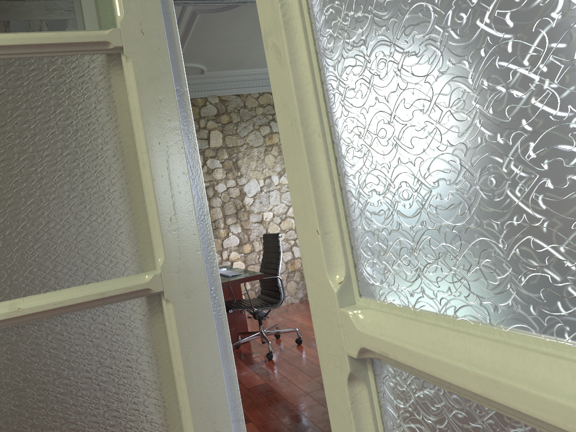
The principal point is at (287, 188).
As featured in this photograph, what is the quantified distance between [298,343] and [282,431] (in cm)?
166

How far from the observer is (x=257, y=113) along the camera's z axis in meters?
6.51

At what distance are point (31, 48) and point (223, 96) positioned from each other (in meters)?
5.63

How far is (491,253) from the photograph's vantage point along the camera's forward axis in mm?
218

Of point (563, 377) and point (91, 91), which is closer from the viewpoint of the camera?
point (563, 377)

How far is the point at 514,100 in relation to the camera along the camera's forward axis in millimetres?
193

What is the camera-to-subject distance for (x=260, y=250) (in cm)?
635

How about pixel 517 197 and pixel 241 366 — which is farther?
pixel 241 366

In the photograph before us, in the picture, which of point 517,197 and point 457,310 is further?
point 457,310

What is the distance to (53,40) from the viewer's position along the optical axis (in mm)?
831

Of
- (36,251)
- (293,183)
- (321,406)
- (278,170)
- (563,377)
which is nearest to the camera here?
(563,377)

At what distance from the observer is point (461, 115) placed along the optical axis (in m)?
0.22

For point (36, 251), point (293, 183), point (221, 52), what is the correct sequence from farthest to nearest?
1. point (221, 52)
2. point (36, 251)
3. point (293, 183)

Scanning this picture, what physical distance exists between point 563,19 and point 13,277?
841 mm

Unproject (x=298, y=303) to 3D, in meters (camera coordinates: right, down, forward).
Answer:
(0.13, 1.47, 6.36)

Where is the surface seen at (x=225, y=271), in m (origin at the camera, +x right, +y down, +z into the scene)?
(-0.58, 0.78, 4.63)

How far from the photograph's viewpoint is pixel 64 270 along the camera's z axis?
82 cm

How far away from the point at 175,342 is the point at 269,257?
382 centimetres

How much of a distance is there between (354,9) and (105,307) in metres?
0.71

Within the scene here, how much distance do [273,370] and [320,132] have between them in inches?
152

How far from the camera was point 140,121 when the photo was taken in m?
0.87

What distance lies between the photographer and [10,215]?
798 mm

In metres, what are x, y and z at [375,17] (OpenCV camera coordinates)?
(0.05, -0.09, 0.27)
